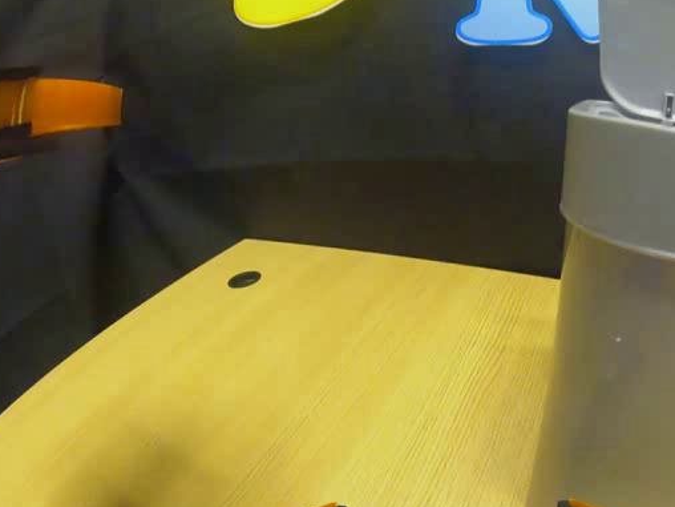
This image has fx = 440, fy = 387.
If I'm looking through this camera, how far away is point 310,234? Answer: 0.724 m.
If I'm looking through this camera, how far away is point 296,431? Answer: 0.329 m.
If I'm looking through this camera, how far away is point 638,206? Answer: 0.096 m.
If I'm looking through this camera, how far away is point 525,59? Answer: 0.423 m.
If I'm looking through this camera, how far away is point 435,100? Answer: 0.513 m.
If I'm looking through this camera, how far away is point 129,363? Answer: 0.483 m.
